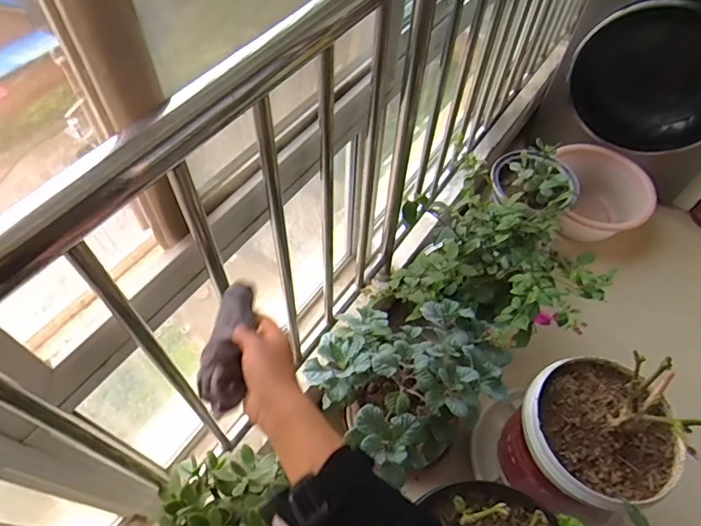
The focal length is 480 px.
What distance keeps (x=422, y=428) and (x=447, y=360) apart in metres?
0.148

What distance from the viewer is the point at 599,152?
66.28 inches

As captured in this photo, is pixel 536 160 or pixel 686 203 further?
pixel 686 203

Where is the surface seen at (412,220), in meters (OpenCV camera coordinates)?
(0.162, -0.112, 1.265)

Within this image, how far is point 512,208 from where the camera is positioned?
4.238 ft

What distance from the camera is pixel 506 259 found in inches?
48.99

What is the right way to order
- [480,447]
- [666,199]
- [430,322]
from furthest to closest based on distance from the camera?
[666,199] → [480,447] → [430,322]

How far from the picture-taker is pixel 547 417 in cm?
99.1

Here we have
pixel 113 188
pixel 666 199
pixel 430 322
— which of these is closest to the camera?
pixel 113 188

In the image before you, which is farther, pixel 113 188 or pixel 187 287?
pixel 187 287

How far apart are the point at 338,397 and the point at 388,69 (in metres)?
0.638

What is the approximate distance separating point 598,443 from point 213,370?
831 mm

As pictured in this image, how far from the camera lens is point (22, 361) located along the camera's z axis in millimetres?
473

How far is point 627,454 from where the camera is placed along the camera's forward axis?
0.952 meters

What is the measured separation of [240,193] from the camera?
2.174 ft

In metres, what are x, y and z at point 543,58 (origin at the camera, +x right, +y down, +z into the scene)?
(0.702, -0.743, 1.752)

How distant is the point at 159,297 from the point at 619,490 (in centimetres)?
91.1

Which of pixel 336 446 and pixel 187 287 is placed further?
pixel 187 287

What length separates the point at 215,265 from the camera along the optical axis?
1.993 feet

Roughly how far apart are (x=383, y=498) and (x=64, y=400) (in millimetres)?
397

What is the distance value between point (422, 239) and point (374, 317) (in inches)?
13.98

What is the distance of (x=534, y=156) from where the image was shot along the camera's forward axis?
4.552 ft

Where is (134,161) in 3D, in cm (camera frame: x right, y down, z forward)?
(-18.8, -8.8, 41.4)
